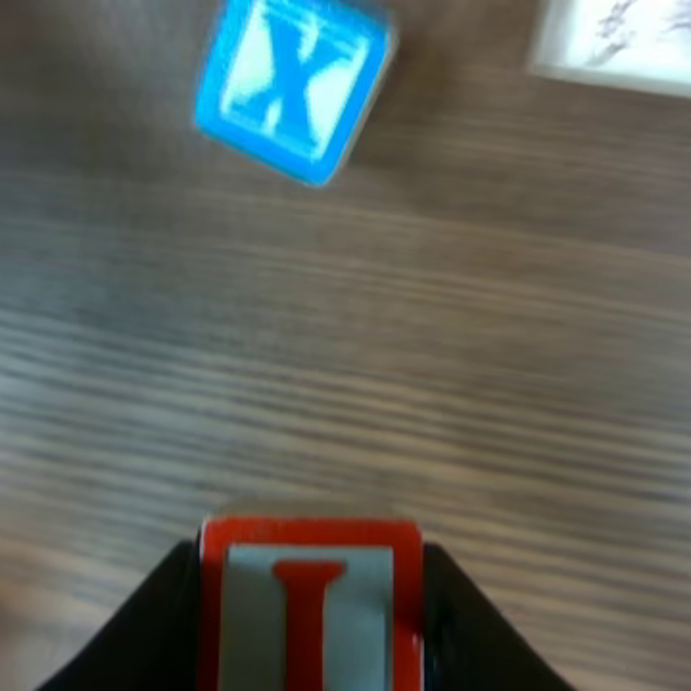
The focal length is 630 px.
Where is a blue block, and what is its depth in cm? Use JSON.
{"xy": [283, 100], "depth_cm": 10.9}
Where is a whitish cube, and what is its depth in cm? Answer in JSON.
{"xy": [655, 37], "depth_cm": 9.5}
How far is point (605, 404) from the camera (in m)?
0.157
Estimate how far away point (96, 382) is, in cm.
18.1
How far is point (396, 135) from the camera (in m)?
0.137
